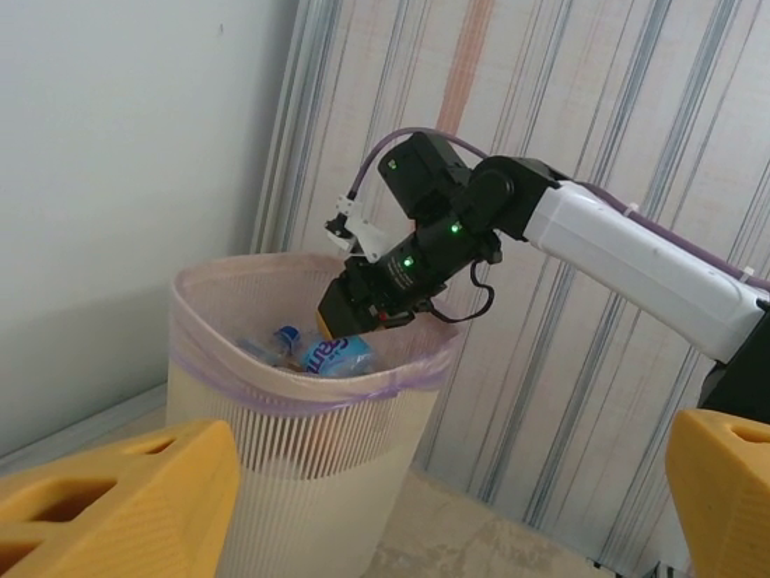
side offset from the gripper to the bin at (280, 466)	Left 134 mm
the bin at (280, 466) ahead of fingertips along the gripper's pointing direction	244 mm
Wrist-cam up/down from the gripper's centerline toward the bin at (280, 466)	Down
